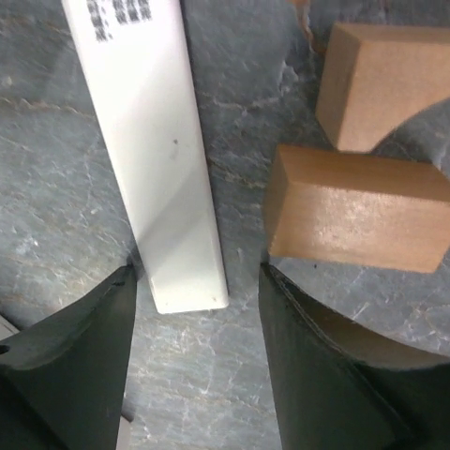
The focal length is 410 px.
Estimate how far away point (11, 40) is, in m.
0.108
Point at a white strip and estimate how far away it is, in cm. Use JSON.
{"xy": [128, 37], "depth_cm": 10.5}
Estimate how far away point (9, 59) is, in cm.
11.1
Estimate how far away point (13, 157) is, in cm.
12.8
